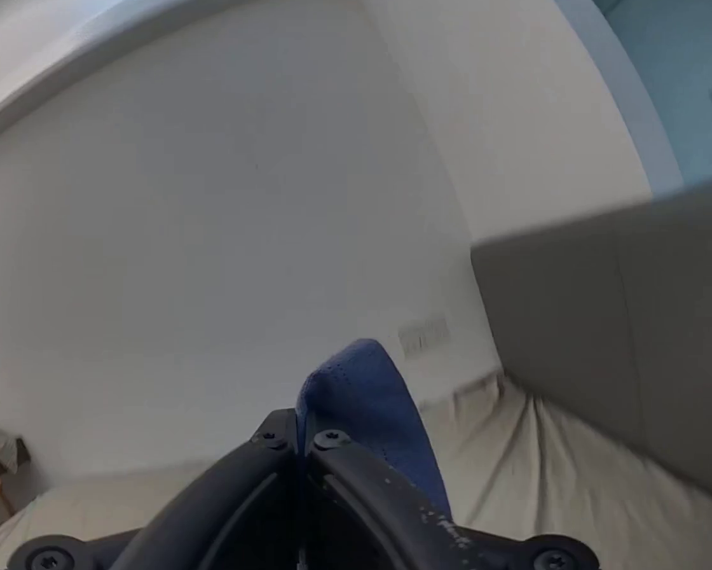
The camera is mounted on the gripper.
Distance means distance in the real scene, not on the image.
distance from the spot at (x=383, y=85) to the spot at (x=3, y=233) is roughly 1.9 meters
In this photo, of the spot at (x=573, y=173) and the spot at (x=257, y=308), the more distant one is the spot at (x=257, y=308).
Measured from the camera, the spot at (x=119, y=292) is 1.2 meters away.
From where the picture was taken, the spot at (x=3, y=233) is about 1.2 meters away.
